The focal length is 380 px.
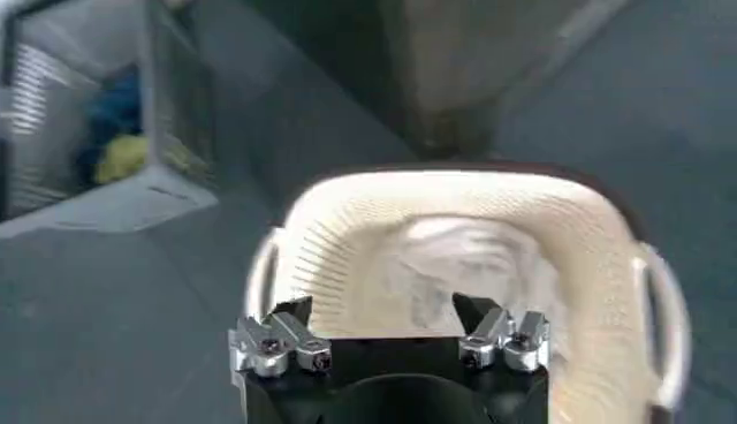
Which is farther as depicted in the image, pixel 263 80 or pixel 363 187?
pixel 263 80

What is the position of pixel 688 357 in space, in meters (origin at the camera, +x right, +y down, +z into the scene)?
(0.375, 0.166, 0.445)

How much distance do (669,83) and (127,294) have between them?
963mm

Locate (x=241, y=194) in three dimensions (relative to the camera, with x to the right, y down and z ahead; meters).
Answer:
(-0.239, -0.042, 0.708)

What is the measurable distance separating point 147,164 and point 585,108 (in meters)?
0.621

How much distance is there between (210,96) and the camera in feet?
2.571

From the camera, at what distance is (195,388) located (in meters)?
0.647

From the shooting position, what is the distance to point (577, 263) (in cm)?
42.0

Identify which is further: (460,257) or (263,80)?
(263,80)

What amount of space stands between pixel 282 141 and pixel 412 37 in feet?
1.411

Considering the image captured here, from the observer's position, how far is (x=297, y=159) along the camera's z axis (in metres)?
0.694

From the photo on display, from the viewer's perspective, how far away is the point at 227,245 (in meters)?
0.692

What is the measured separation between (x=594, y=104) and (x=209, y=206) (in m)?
0.665

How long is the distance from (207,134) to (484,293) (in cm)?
58.5

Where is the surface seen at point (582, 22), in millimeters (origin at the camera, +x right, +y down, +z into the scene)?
(275, -251, 487)

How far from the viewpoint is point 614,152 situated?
0.515 metres

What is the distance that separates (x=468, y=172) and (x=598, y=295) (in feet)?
0.603

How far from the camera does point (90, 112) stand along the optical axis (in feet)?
2.578

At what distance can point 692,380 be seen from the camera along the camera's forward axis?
0.439 m

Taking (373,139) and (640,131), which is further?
(373,139)

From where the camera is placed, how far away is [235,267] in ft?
2.218
